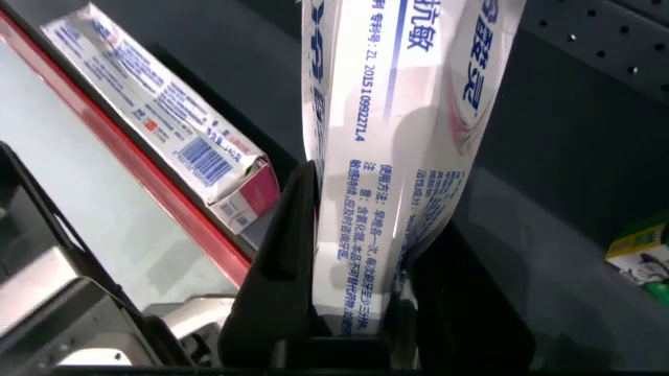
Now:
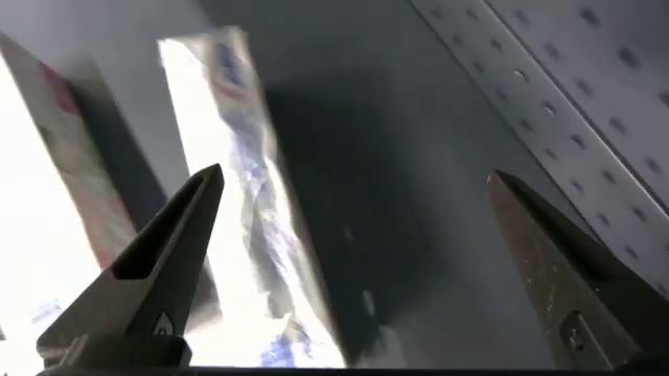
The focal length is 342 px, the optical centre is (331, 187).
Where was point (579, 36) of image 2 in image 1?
out of view
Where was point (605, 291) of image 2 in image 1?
on the gripper
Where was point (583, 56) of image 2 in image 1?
out of view
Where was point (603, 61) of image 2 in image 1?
out of view
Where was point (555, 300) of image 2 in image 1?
on the gripper
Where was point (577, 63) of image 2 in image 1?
out of view
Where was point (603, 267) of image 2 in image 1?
on the gripper
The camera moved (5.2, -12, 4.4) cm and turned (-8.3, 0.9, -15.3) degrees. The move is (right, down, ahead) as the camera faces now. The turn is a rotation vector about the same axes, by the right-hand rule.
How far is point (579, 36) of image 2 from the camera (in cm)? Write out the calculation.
Same point in image 1: out of view, so can't triangulate
Depth ≈ 15.6 cm
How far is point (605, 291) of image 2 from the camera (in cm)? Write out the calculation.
Same point in image 1: it moves with the camera, so can't triangulate
Depth ≈ 7.2 cm
